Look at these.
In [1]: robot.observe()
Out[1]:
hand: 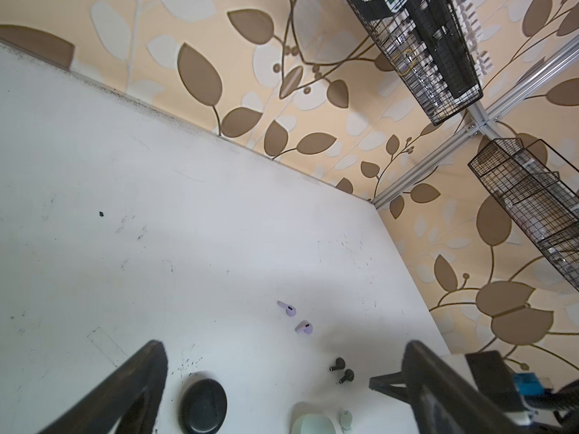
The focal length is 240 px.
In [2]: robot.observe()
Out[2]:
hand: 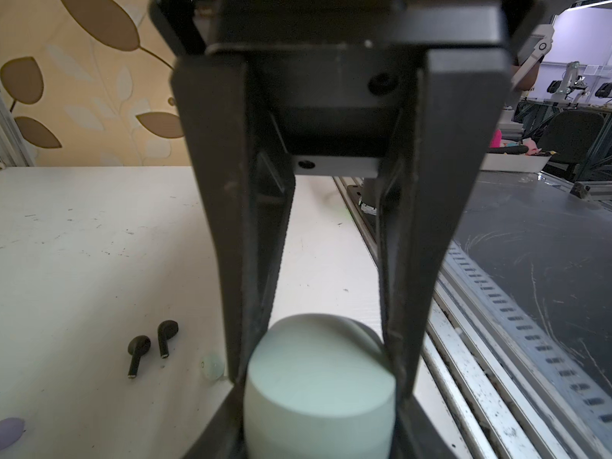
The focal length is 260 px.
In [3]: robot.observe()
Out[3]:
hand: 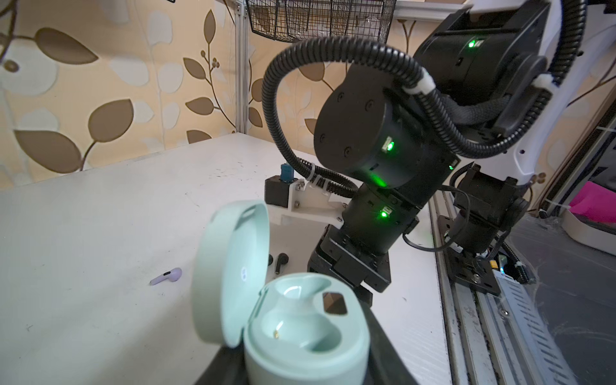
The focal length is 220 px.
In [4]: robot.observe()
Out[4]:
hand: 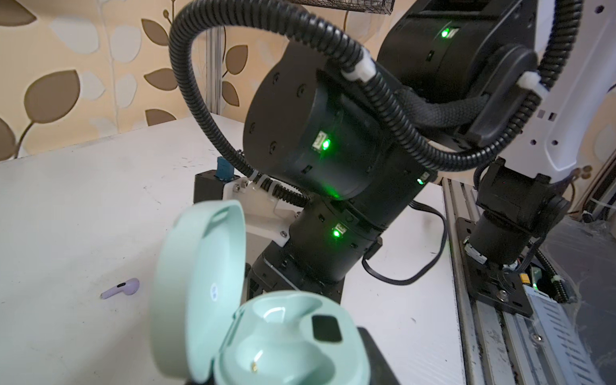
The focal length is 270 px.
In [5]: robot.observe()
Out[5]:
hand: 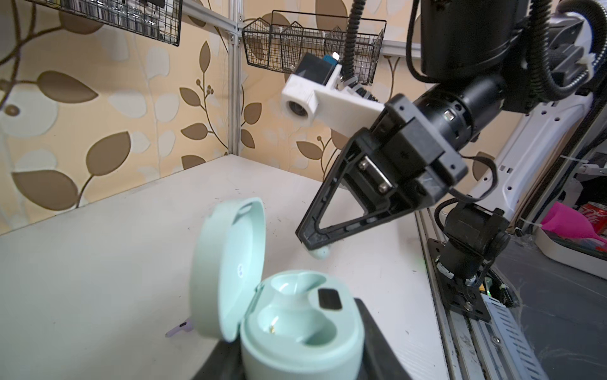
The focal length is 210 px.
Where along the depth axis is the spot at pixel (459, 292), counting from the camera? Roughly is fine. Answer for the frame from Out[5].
Roughly 38 centimeters.
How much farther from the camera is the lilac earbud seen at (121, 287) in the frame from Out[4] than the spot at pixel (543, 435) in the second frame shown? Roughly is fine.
9 centimeters.
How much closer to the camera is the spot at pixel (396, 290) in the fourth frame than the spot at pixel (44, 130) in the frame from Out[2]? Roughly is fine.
29 centimeters.
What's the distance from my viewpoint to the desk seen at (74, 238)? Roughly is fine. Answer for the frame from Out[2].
Roughly 37 centimeters.
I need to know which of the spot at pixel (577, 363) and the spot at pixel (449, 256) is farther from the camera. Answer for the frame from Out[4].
The spot at pixel (449, 256).
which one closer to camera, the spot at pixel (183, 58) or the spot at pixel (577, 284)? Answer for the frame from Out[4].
The spot at pixel (183, 58).
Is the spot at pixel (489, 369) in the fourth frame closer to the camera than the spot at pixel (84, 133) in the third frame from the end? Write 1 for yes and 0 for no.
1
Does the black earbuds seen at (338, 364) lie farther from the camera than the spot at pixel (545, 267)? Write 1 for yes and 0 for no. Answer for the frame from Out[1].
0
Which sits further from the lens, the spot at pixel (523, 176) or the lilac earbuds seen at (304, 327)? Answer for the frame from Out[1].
The spot at pixel (523, 176).
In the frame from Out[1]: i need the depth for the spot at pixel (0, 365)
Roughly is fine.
Roughly 19 centimeters.
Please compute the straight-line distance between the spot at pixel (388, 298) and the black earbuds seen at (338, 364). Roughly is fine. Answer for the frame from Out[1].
Roughly 29 centimeters.
